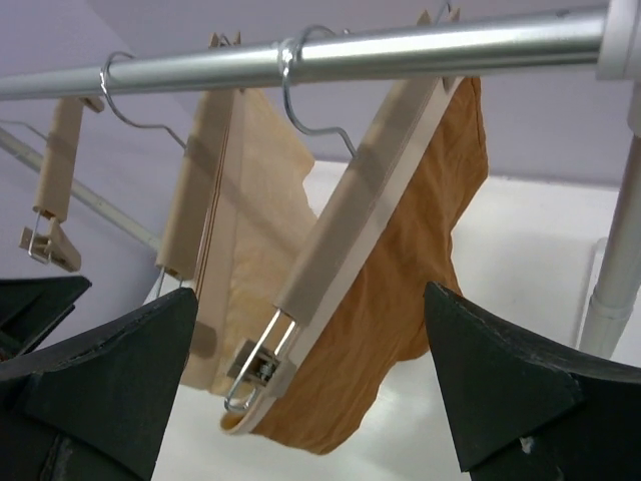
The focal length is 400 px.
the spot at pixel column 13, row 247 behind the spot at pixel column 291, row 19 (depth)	10.2 centimetres.
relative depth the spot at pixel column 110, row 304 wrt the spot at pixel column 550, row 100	29.7 centimetres.
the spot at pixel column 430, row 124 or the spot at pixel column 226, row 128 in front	The spot at pixel column 430, row 124.
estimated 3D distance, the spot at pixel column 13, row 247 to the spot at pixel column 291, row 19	54.4 centimetres.
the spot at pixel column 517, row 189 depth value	59.3 centimetres.
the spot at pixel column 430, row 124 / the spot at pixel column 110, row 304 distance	72.7 centimetres.
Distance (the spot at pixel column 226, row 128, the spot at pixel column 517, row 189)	46.0 centimetres.
